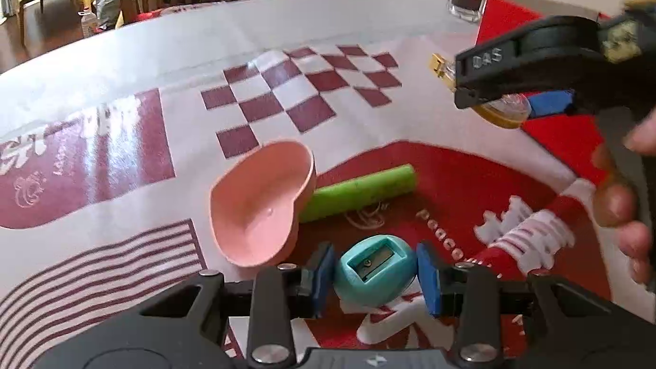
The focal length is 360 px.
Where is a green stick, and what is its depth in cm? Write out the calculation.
Position in the image: (359, 191)
Edge pixels: (352, 178), (360, 209)
Span in the image = sqrt((360 - 352)^2 + (209 - 178)^2) = 32 px
Real span: about 1.9 cm
Distance from the camera = focal length * real span / span in the image = 360 * 1.9 / 32 = 21.4 cm
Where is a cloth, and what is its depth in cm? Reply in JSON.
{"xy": [141, 142], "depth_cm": 23.3}
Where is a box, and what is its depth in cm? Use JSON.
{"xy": [502, 14], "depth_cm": 30.0}
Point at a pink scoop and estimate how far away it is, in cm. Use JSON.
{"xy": [260, 199], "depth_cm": 20.3}
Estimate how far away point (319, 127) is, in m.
0.27
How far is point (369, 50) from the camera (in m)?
0.39
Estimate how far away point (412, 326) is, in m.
0.16
